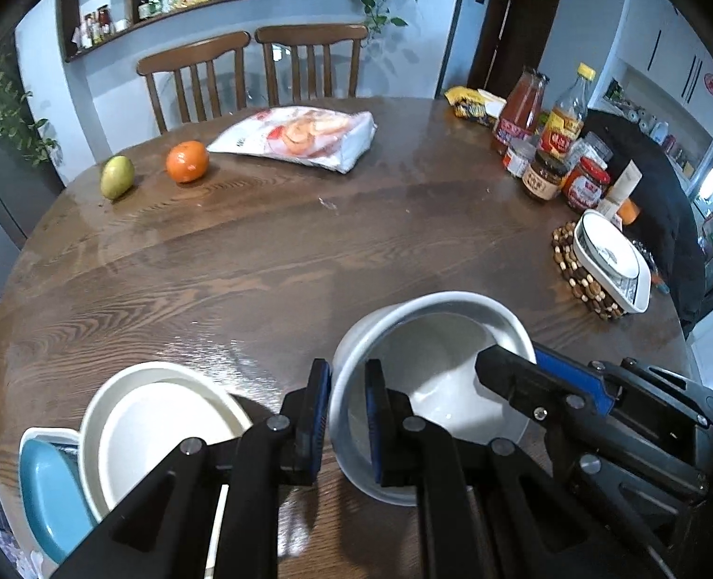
Question: is the surface at [533, 441] closer than 100 millimetres to the camera
Answer: No.

Question: Guess how far the surface at [267, 227] is from the lens. [mm] Digits only.
Answer: 288

Question: Give me the depth of the surface at [234, 169]. [mm] Digits only.
Answer: 344

Question: Which is closer: the surface at [297, 273], the surface at [459, 355]?
Answer: surface at [459, 355]

Question: What's the range from the camera to the surface at [443, 387]? [mm] Digits only.
Answer: 133

Question: how far away is the surface at [232, 95] from the camera in this shot
[mm] Digits only.
Answer: 935

Question: distance the surface at [297, 273] and the surface at [443, 387]
[mm] Digits only.
Answer: 171

